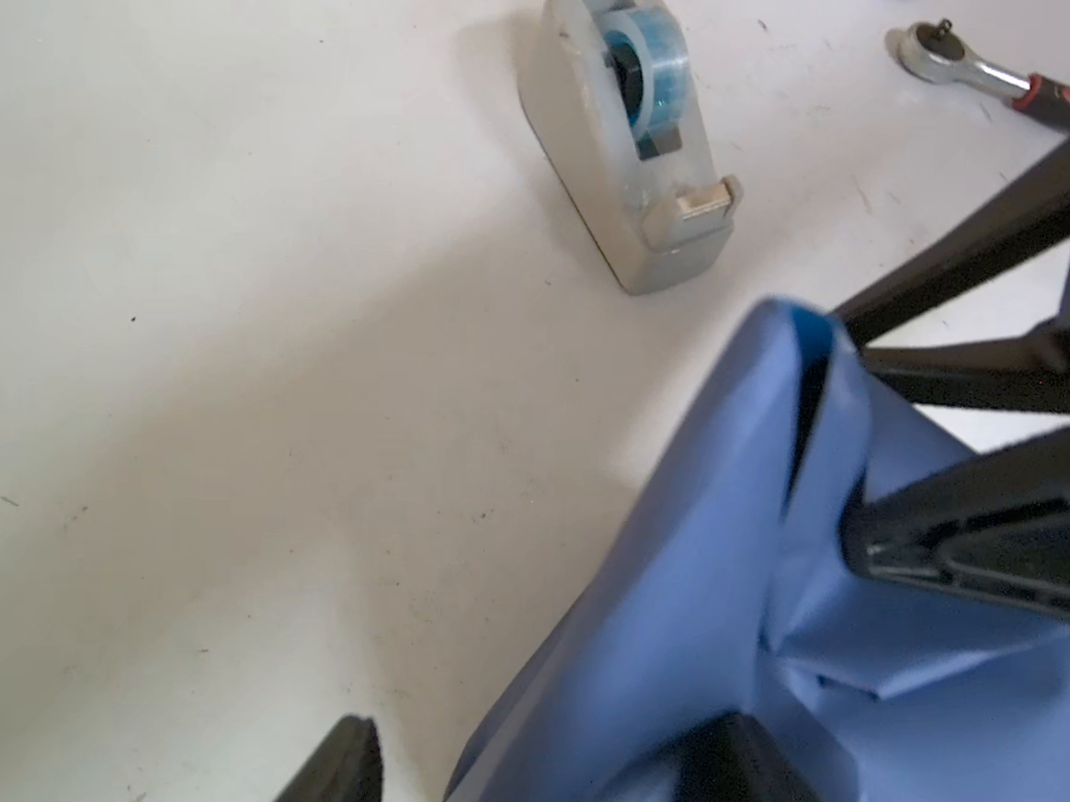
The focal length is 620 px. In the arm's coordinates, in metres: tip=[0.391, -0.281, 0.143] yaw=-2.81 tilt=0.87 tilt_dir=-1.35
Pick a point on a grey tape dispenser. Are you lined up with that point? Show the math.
Grey tape dispenser: at (626, 128)
Spot straight below the gripper: (496, 714)
Error right in the picture ≈ 0.042 m
Error up in the picture ≈ 0.203 m
Picture right, in the arm's axes = (cos(yaw), sin(yaw)) = (cos(-2.81), sin(-2.81)) = (-0.946, -0.326)
Picture up, in the arm's axes = (-sin(yaw), cos(yaw)) = (0.326, -0.946)
Move = error right × picture right + error up × picture up = 0.042 × (-0.946, -0.326) + 0.203 × (0.326, -0.946) = (0.026, -0.206) m
New position = tip + move = (0.391, -0.281) + (0.026, -0.206) = (0.417, -0.487) m
Distance to move = √(0.026² + (-0.206)²) = 0.208 m
Lined up (within 0.02 m)? 0.208 ≥ 0.02, so no
